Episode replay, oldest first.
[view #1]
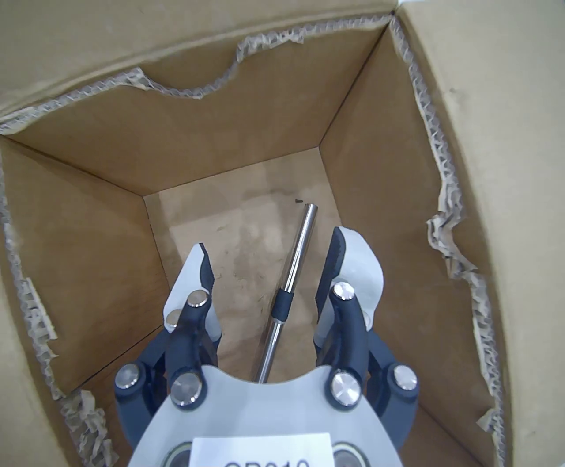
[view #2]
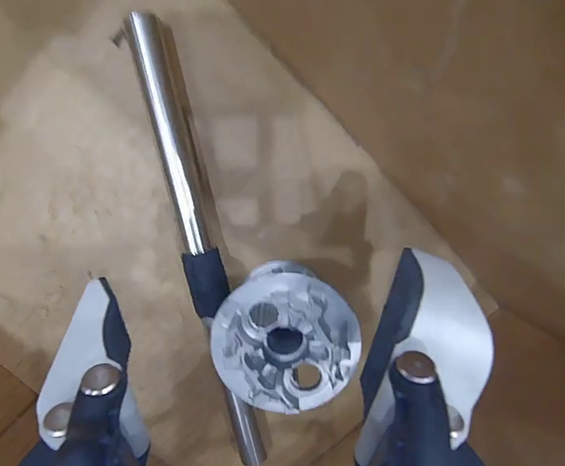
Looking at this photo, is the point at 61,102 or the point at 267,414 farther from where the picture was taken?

point at 267,414

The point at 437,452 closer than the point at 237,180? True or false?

True

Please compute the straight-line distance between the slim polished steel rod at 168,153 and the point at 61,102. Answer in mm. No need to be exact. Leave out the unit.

62

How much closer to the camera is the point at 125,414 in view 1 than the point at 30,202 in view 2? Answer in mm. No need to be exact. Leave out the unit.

128

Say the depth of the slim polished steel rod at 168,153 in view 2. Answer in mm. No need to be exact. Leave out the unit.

171

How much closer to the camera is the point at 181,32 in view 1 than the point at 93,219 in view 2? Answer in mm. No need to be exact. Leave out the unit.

99

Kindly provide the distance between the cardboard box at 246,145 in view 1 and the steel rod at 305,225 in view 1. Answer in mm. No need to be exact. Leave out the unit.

105

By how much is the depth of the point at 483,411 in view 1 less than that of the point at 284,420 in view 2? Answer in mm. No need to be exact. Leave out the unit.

103

